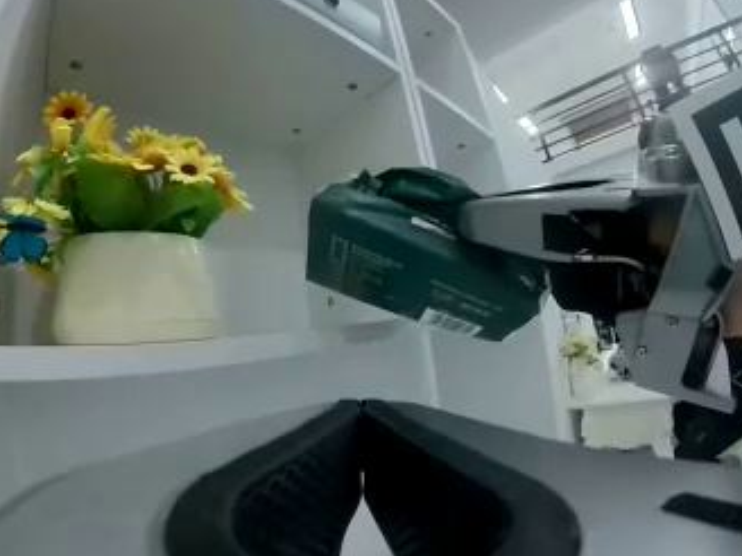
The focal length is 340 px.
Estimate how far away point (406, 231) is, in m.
0.20
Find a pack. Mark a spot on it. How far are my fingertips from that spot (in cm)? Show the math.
Where the fingertips would meet: pixel (381, 392), depth: about 11.0 cm
Pack: pixel (412, 254), depth: about 20.0 cm
Ahead = object depth - fingertip depth = 20.0 - 11.0 = 9.0 cm
Right of the fingertips: about 2.4 cm
Down from the fingertips: about -4.3 cm
Total distance = sqrt(ahead^2 + right^2 + down^2) = sqrt(9.0^2 + 2.4^2 + (-4.3)^2) = 10.3 cm
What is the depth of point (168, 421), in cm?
33.5
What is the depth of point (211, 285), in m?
0.25
